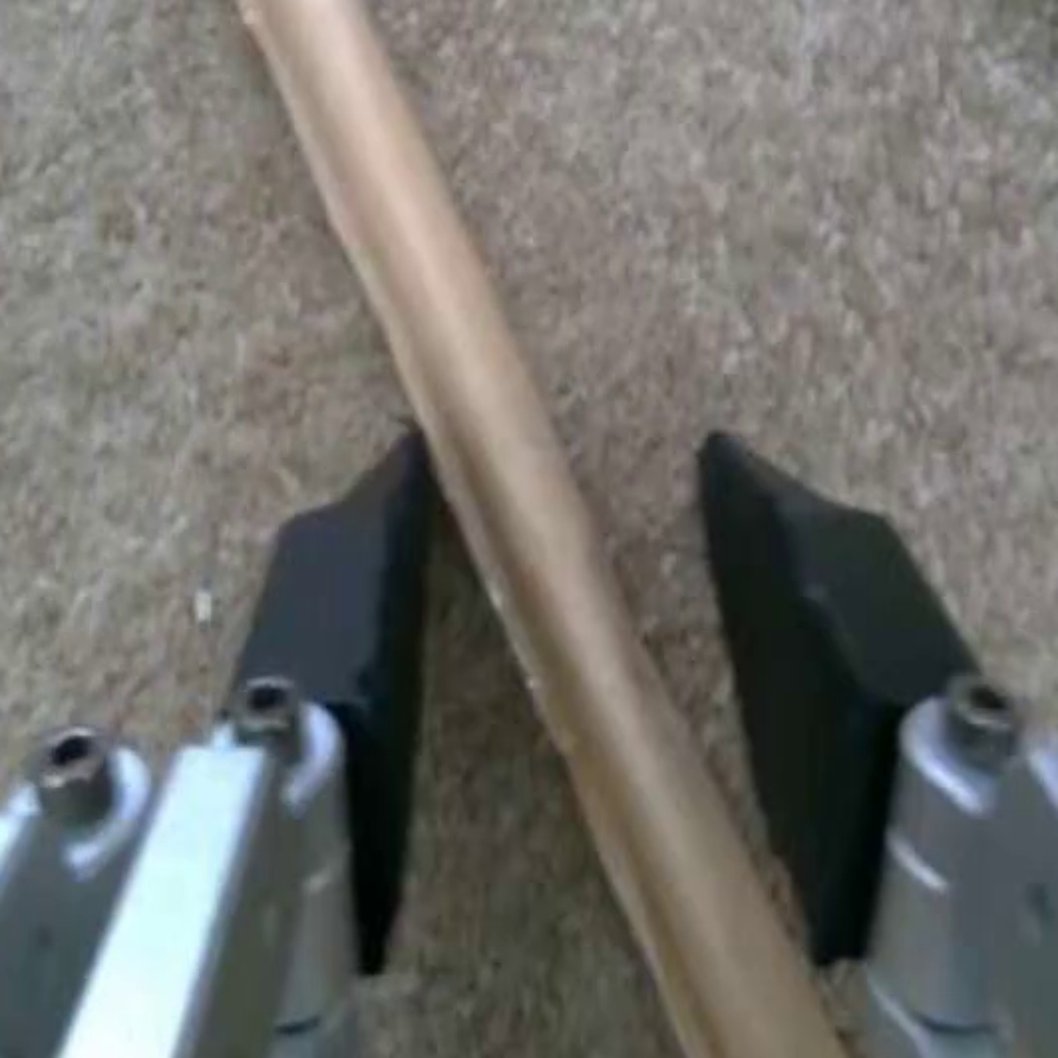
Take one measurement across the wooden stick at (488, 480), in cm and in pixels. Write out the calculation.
Physical size ~ 1.6 cm
Edges: (448, 499), (562, 447)
Size in pixels = sqrt((562 - 448)**2 + (499 - 447)**2) = 125 px
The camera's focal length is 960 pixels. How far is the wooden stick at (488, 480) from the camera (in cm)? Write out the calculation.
Depth = focal length * physical size / size in pixels = 960 * 1.6 / 125 = 12.3 cm
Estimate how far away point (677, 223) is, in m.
0.139
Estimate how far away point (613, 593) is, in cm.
11.3
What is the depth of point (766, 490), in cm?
10.2
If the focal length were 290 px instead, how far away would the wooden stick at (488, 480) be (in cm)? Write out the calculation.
Depth = focal length * physical size / size in pixels = 290 * 1.6 / 125 = 3.7 cm
